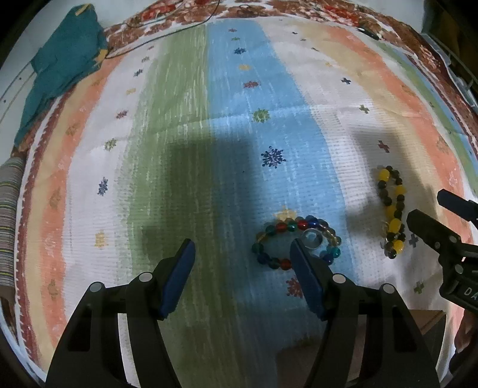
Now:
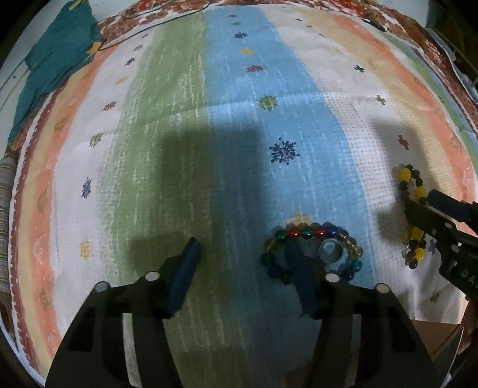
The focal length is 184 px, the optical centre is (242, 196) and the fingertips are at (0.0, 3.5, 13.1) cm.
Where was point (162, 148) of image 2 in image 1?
[171, 154]
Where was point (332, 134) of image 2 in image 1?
[315, 142]
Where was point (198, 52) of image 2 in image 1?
[201, 67]
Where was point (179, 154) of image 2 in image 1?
[186, 159]
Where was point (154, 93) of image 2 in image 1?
[162, 105]
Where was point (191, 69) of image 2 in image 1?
[195, 85]
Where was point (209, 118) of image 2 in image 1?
[211, 129]
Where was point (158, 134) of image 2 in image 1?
[167, 142]
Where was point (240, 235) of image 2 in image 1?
[236, 225]
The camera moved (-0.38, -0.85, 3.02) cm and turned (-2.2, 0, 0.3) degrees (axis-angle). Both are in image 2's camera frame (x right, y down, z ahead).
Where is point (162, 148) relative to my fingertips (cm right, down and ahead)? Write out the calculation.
In image 1: (171, 154)
Lens distortion: small
With the camera's turn undone = (171, 154) rotated by (2.2, 0, -0.3) degrees = (170, 147)
Shift in x = 170 − 162 = 8 px, too small to triangulate
Depth by eye ≈ 14.5 cm
Right of the camera ≈ -6.9 cm
Down from the camera ≈ -4.2 cm
From the fingertips = (right, down, depth) − fingertips = (-6.9, -4.2, 14.5) − (0.0, 3.5, 13.1) = (-6.9, -7.7, 1.4) cm
Between the fingers? no
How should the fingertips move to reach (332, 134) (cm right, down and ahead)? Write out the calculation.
In image 1: (315, 142)
Lens distortion: too large to triangulate
Depth by eye ≈ 14.0 cm
Right of the camera ≈ 7.9 cm
Down from the camera ≈ -5.4 cm
From the fingertips = (right, down, depth) − fingertips = (7.9, -5.4, 14.0) − (0.0, 3.5, 13.1) = (7.9, -8.9, 0.9) cm
Between the fingers? no
